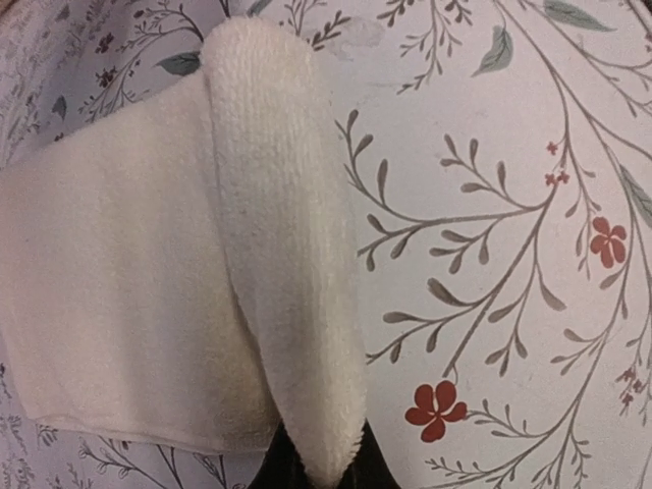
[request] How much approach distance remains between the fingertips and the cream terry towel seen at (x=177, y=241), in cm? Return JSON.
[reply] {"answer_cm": 3.7}
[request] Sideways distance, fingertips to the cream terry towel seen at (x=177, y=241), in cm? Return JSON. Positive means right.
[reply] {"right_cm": -5.0}
